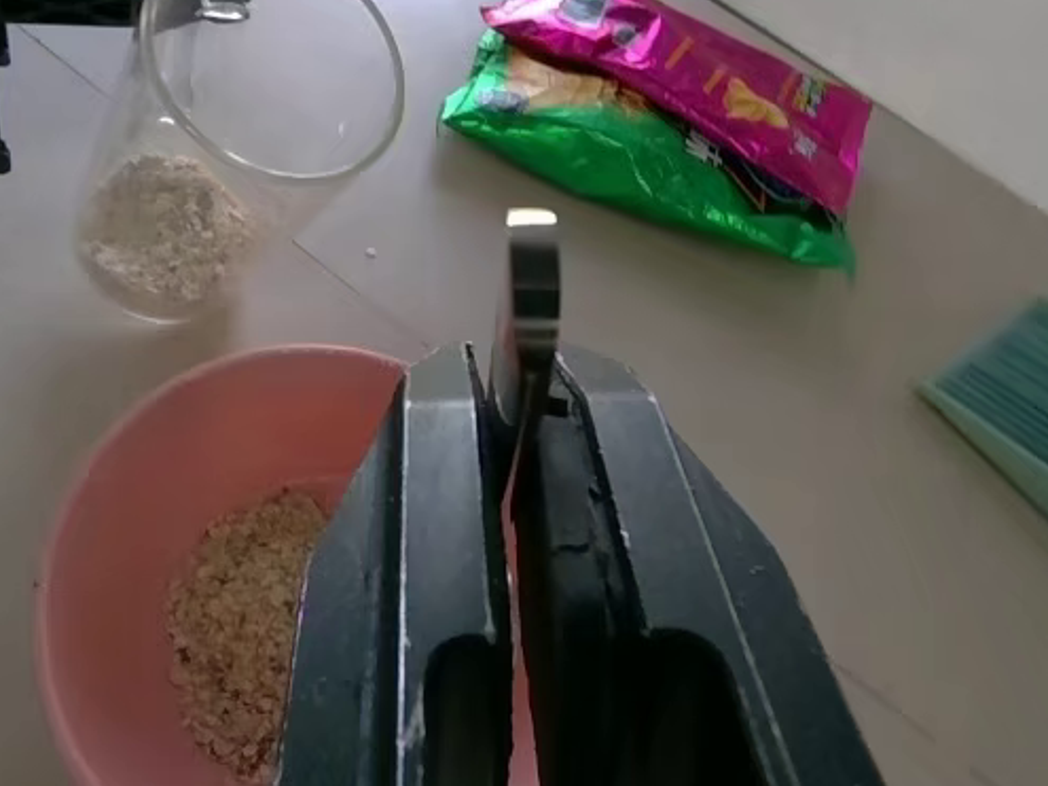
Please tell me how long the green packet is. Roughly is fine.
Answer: 8 in
